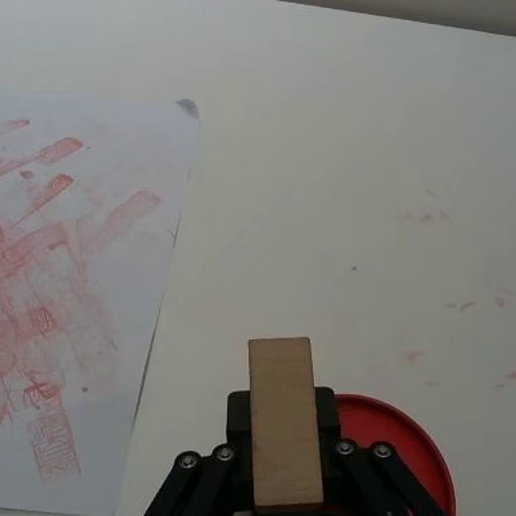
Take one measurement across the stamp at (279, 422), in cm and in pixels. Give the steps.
Physical size ≈ 1.8 cm
Edges: (252, 424), (317, 421)
Size in pixels = √((317 − 252)² + (424 − 421)²) = 65 px
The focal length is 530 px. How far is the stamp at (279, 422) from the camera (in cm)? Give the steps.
Distance = focal length × physical size / size in pixels = 530 × 1.8 / 65 = 14.7 cm
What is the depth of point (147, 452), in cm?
17.7
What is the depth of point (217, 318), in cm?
20.8
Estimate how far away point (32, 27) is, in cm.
31.5
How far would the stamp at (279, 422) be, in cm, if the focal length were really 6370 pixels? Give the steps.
Distance = focal length × physical size / size in pixels = 6370 × 1.8 / 65 = 176.4 cm
